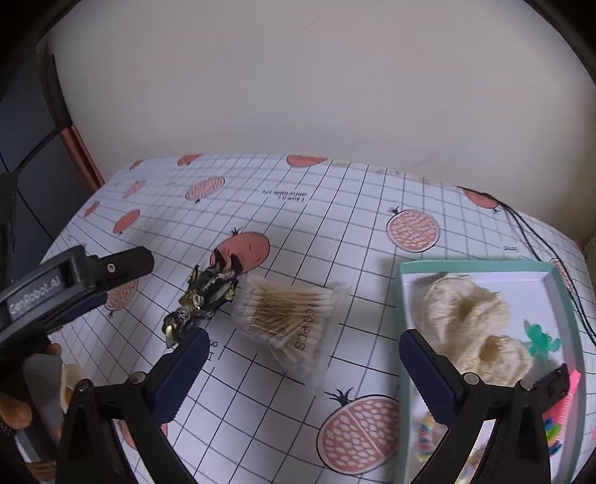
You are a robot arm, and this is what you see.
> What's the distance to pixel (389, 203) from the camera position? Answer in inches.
roughly 10 inches
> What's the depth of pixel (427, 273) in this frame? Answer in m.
roughly 0.18 meters
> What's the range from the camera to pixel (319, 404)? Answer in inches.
roughly 6 inches
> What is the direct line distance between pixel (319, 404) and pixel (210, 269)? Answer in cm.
roughly 16 centimeters
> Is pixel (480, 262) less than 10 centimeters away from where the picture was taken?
no
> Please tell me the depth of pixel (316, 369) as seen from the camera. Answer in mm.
roughly 164 millimeters
